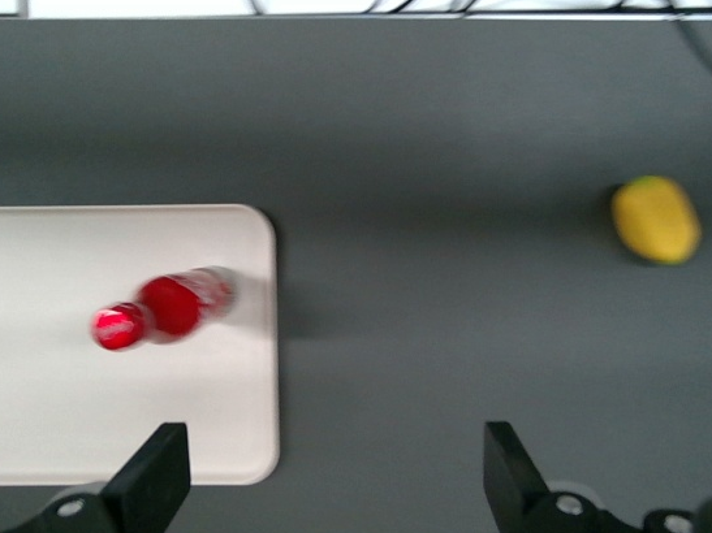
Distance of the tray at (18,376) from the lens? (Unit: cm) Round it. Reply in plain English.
The tray at (18,376) has a depth from the camera of 48 cm.

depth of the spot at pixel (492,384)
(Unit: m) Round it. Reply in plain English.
The camera sees the spot at pixel (492,384) at a depth of 0.48 m.

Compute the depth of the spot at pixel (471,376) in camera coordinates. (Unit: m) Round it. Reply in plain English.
The spot at pixel (471,376) lies at roughly 0.48 m from the camera.

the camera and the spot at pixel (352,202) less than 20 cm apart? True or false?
False.

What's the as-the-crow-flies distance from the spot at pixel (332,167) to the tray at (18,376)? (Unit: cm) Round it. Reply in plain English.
A string stretched from the spot at pixel (332,167) to the tray at (18,376) would measure 36 cm.

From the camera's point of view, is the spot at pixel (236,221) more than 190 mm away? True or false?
True.

